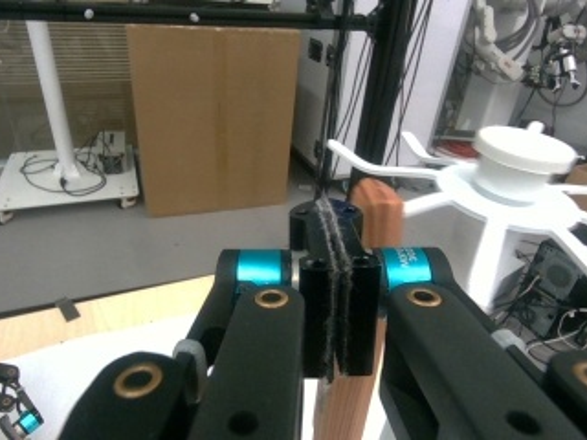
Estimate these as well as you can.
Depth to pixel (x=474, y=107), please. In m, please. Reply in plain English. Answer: Relative to the camera, pixel (x=474, y=107) sits at a depth of 2.75 meters.
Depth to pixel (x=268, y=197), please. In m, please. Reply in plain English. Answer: Relative to the camera, pixel (x=268, y=197) sits at a depth of 2.15 meters.
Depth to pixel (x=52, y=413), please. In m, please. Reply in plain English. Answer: Relative to the camera, pixel (x=52, y=413) sits at a depth of 0.46 meters.
